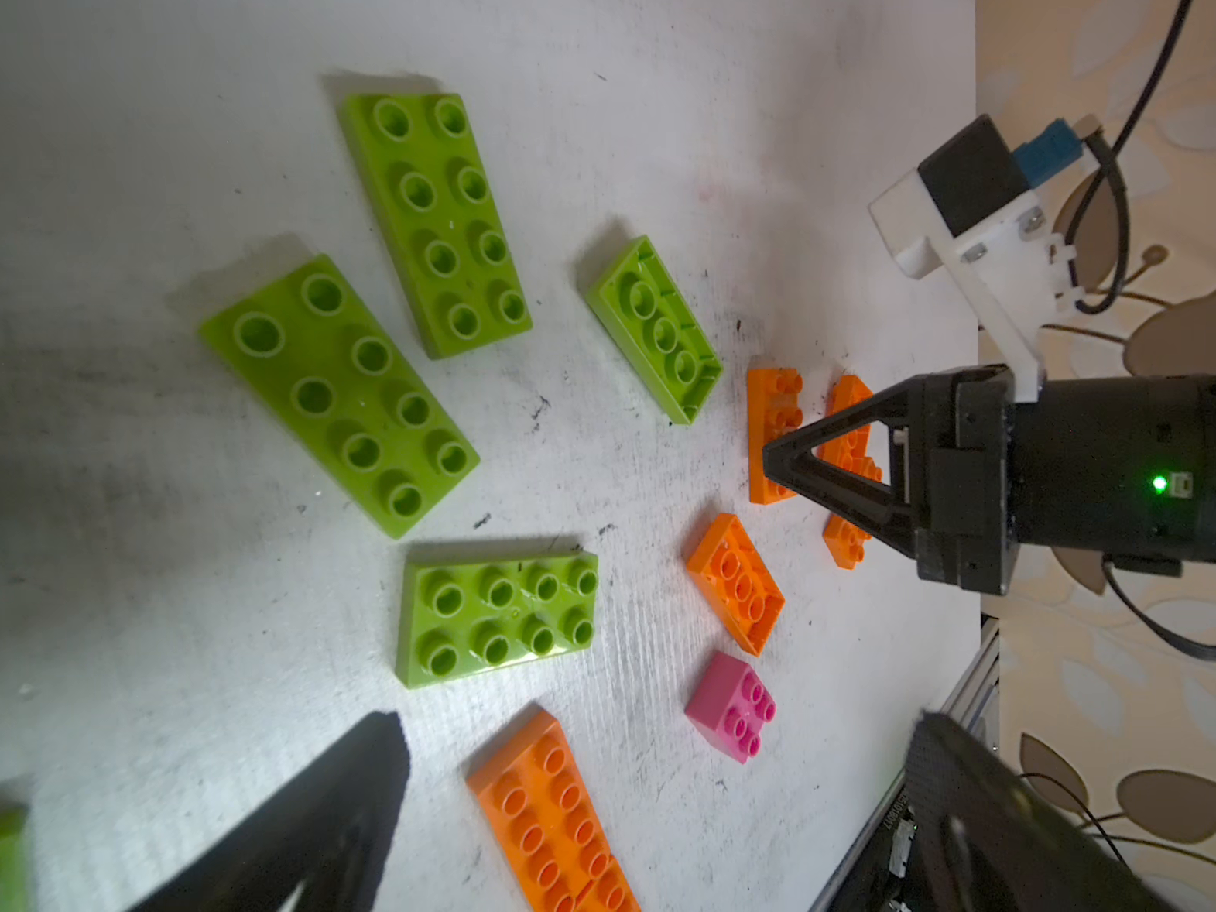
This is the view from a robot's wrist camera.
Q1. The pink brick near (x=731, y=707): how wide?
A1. 3.6 centimeters

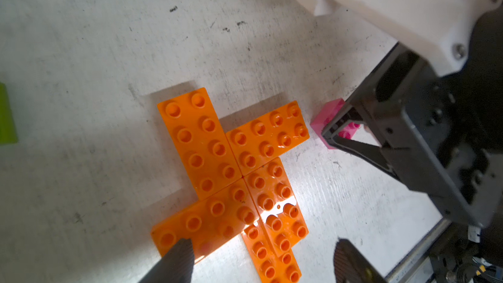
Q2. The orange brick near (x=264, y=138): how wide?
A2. 3.1 centimeters

